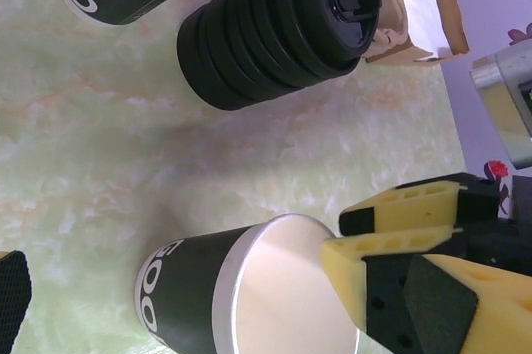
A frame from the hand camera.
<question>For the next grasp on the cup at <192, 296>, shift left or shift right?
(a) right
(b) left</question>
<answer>b</answer>
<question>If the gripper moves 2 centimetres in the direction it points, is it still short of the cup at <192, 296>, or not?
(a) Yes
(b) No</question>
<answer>a</answer>
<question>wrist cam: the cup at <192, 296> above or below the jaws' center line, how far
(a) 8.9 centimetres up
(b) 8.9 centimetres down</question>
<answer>b</answer>
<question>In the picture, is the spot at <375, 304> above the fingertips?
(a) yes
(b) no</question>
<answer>b</answer>
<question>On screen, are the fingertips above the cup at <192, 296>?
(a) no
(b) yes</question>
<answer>b</answer>
